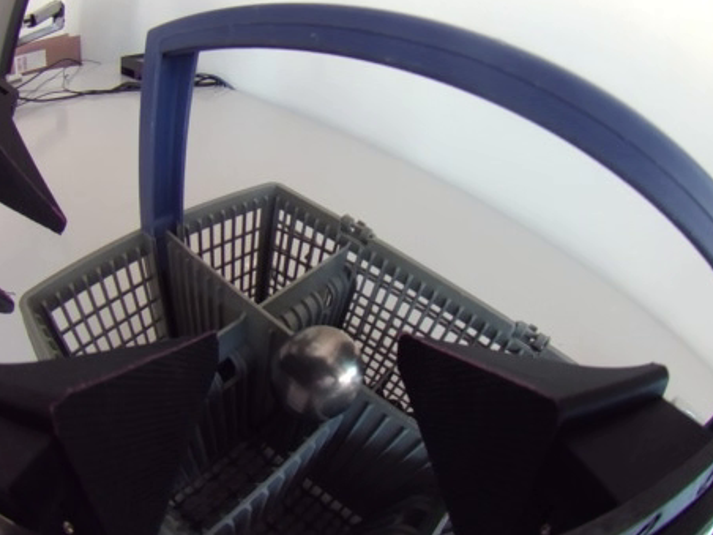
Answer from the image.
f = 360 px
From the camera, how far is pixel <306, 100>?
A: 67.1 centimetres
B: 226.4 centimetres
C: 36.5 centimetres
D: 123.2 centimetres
A
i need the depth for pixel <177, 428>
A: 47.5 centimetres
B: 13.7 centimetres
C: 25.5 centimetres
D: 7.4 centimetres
D
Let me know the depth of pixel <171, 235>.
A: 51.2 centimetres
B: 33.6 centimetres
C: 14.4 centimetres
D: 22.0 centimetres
C
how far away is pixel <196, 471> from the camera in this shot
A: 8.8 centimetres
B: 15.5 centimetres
B
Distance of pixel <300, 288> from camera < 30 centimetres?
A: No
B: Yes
B
